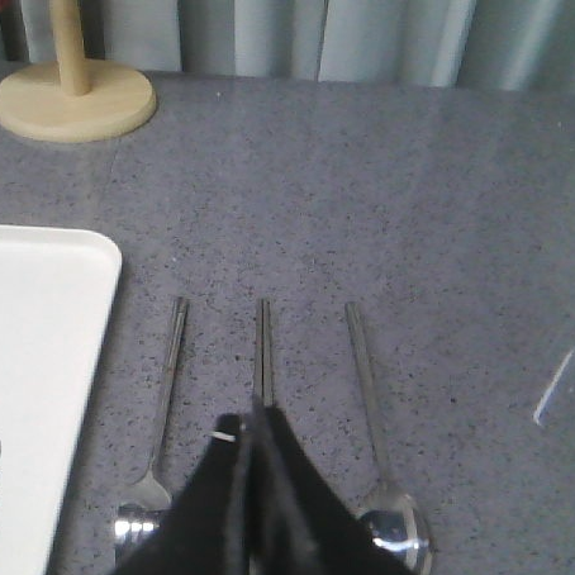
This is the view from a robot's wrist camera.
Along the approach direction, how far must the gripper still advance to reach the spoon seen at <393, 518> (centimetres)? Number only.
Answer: 14.9
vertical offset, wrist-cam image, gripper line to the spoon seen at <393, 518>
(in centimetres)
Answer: down 14.1
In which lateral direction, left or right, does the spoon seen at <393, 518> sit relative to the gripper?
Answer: right
